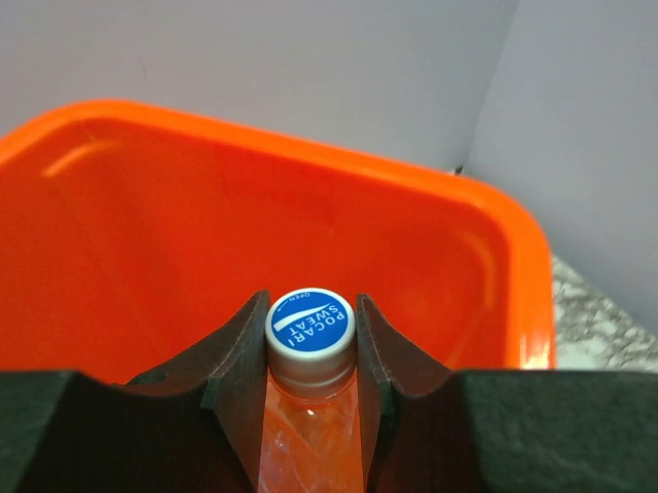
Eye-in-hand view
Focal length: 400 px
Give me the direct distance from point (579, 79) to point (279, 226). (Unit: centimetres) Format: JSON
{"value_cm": 53.8}
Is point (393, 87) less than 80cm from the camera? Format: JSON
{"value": true}
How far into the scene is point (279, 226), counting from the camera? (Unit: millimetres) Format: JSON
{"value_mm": 269}
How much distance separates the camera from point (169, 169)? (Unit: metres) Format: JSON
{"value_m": 0.264}
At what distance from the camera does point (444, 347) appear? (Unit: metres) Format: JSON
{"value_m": 0.250}
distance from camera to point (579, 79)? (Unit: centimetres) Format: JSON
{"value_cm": 56.6}
